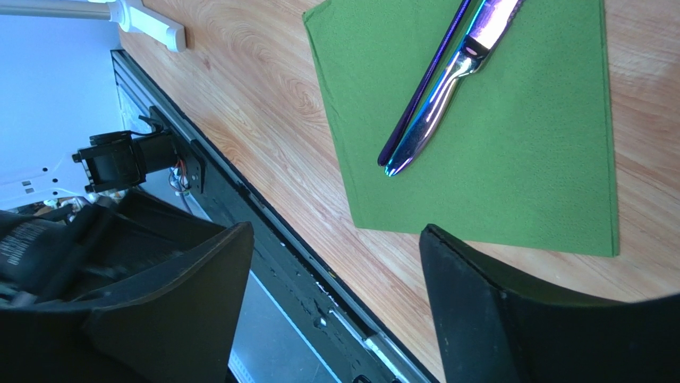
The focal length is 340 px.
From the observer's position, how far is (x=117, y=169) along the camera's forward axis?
0.517m

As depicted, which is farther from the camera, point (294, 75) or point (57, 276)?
point (294, 75)

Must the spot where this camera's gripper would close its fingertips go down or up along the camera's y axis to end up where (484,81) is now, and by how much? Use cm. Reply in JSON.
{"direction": "up", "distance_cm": 8.3}

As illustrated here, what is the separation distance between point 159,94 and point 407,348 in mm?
597

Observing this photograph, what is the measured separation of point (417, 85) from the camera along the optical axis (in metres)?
0.241

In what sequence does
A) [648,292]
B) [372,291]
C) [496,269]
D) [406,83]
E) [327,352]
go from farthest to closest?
[327,352], [372,291], [406,83], [648,292], [496,269]

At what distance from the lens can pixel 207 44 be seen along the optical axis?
1.417 feet

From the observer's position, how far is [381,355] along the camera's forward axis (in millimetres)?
377

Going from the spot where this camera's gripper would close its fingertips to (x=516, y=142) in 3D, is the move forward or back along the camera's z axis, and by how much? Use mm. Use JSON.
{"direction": "forward", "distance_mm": 56}

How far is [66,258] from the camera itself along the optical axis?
0.688 ft

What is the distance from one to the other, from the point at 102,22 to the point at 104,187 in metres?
0.404

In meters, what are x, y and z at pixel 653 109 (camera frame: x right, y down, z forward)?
(0.149, -0.038, 0.159)

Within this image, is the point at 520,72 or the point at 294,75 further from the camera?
the point at 294,75

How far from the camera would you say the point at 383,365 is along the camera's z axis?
1.246 ft

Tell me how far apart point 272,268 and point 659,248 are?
41.9 centimetres

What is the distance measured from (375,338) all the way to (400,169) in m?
0.214

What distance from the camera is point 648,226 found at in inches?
6.84

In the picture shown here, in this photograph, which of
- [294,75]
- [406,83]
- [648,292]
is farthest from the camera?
[294,75]

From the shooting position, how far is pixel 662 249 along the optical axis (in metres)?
0.173

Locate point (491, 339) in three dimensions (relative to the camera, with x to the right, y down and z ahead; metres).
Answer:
(0.037, 0.035, 0.080)

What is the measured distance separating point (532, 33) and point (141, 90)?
0.709 meters

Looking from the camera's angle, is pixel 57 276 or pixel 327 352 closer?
pixel 57 276

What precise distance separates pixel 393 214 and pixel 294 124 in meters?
0.143

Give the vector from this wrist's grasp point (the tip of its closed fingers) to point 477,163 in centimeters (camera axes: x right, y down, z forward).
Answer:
(9.5, -3.5, 7.8)

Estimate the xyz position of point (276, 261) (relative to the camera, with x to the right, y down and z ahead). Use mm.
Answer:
(-83, 100, 483)

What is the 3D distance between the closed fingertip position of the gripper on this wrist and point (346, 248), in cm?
21.8

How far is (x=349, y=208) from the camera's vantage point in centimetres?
33.3
